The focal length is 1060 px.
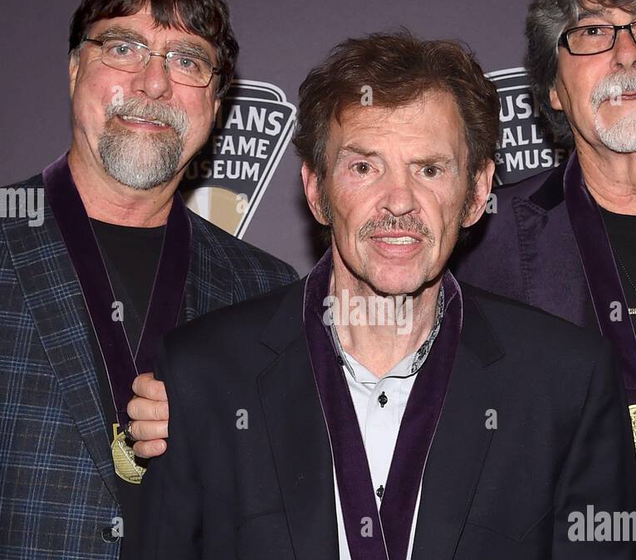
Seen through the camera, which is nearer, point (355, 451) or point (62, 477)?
point (355, 451)

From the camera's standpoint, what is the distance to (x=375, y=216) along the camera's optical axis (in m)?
2.24

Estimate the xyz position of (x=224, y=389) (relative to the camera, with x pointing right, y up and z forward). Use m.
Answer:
(-0.20, -0.23, 2.25)

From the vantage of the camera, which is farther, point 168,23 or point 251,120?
point 251,120

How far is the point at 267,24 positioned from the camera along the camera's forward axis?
12.3 ft

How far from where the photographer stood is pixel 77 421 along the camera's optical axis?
2605 mm

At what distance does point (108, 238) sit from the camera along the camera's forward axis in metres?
2.93

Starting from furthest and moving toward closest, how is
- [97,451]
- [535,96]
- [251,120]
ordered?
[251,120], [535,96], [97,451]

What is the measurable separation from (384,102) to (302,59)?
151cm

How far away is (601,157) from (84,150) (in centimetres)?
141

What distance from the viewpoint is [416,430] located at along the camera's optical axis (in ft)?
7.18

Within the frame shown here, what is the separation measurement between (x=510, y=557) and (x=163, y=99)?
59.3 inches

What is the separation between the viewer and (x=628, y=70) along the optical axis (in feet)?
9.23

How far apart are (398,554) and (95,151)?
1400 millimetres

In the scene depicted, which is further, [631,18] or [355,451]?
[631,18]

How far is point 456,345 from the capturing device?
2.30 m

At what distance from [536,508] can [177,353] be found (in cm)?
83

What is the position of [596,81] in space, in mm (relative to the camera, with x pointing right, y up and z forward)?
(744, 529, 2846)

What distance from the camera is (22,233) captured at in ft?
9.25

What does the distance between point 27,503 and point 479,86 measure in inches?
57.7

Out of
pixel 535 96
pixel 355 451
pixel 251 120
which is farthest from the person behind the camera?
pixel 251 120

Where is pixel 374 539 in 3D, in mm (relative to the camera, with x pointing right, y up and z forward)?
(114, -524, 2113)

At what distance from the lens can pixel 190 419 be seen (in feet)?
7.28
